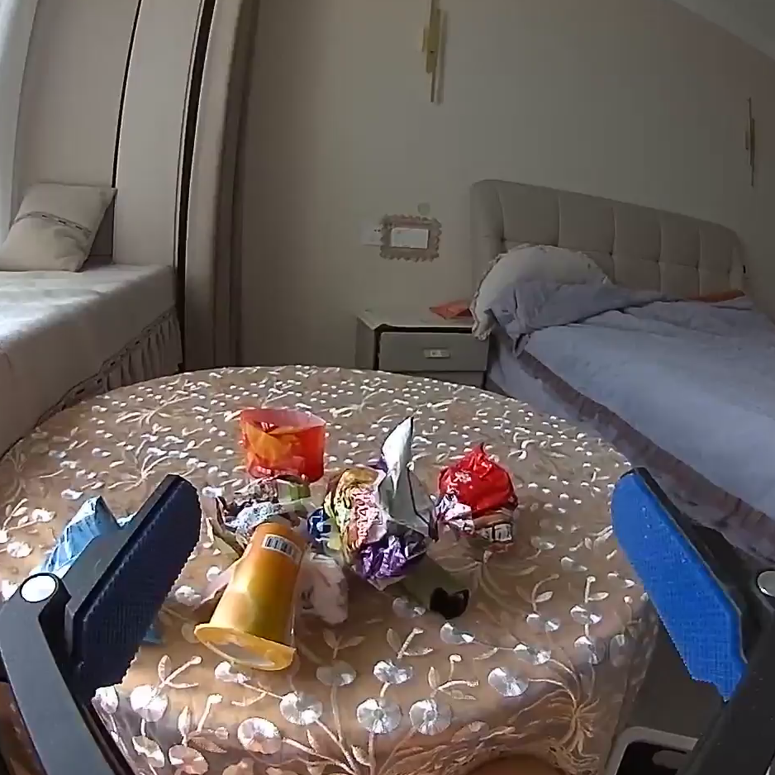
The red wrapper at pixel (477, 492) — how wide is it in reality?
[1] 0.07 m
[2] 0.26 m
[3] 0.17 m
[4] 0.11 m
[1] 0.07 m
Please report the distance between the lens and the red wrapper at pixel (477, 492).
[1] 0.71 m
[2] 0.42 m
[2] 0.42 m
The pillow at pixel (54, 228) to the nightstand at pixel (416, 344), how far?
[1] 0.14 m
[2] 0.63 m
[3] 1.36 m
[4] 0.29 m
[3] 1.36 m
